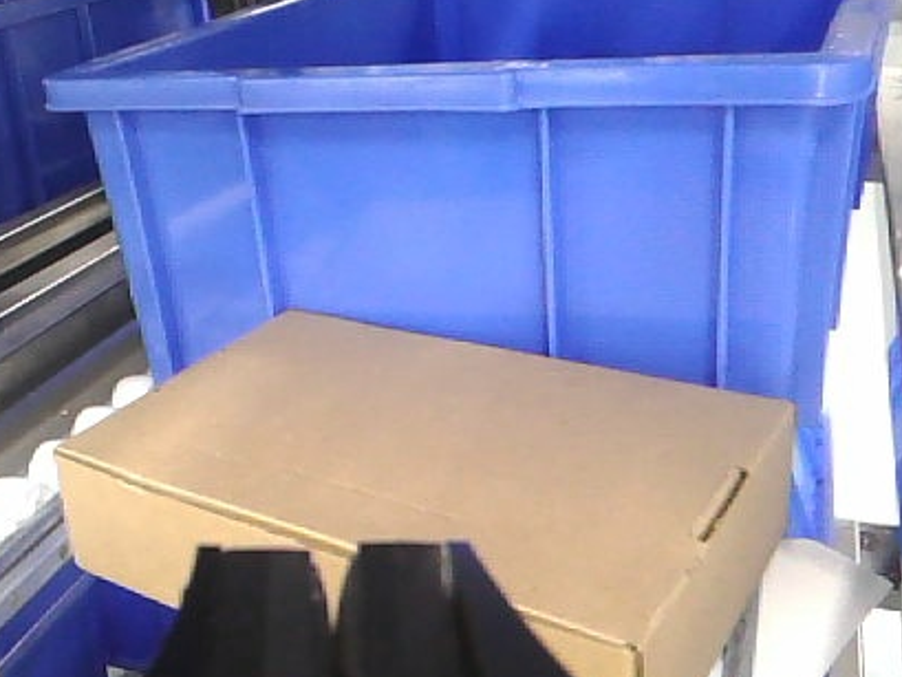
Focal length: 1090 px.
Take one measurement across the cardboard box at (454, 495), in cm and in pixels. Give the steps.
True span ≈ 23.0 cm
Edges: (139, 402), (754, 585)
Span in pixels = √((754 − 139)² + (585 − 402)²) = 642 px
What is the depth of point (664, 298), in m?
0.415
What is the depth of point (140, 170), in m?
0.502
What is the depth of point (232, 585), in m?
0.104
